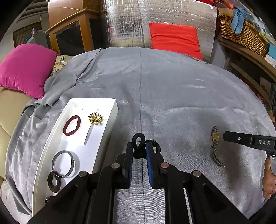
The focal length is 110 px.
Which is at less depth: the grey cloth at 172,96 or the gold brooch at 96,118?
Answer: gold brooch
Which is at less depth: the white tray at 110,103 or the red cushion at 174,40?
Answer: white tray
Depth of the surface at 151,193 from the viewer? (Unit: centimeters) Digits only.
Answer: 14.0
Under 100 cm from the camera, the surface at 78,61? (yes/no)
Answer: yes
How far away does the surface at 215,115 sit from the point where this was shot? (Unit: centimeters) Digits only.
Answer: 23.7
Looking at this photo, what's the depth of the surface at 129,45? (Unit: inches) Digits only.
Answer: 31.7
